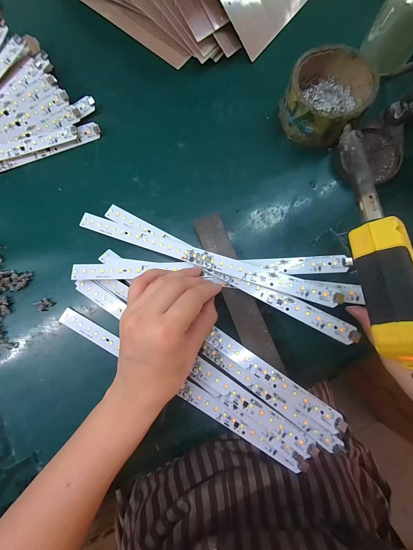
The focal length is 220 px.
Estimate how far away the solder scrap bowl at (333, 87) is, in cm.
24.1
